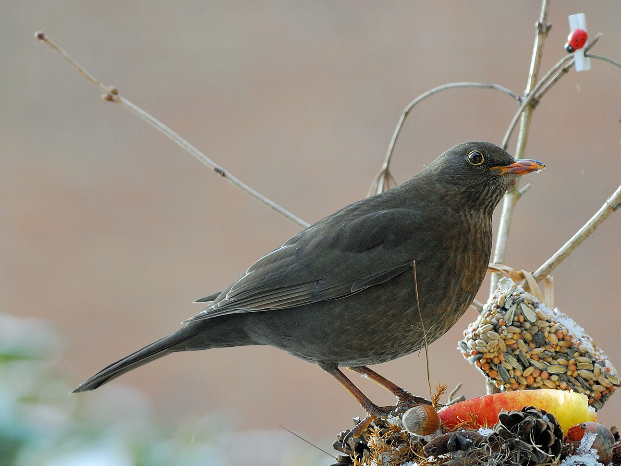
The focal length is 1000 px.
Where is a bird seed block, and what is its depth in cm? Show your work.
Pixel: (536, 348)
Opposite edges: (476, 319), (620, 385)
Span in the image = √((620 - 476)² + (385 - 319)²) = 158 px
True span ≈ 7.7 cm
Distance from the camera = focal length × true span / span in the image = 1000 × 7.7 / 158 = 48.7 cm
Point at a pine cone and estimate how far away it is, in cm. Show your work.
Pixel: (529, 436)
Opposite edges: (498, 428), (562, 446)
Span in the image = √((562 - 498)² + (446 - 428)²) = 66 px
True span ≈ 2.7 cm
Distance from the camera = focal length × true span / span in the image = 1000 × 2.7 / 66 = 40.9 cm
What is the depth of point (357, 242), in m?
0.52
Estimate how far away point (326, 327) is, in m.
0.50
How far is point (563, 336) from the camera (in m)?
0.48
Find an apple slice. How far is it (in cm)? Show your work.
Pixel: (516, 401)
Opposite edges: (438, 411), (590, 407)
Span in the image = √((590 - 438)² + (411 - 407)²) = 152 px
True span ≈ 6.9 cm
Distance from the camera = focal length × true span / span in the image = 1000 × 6.9 / 152 = 45.4 cm
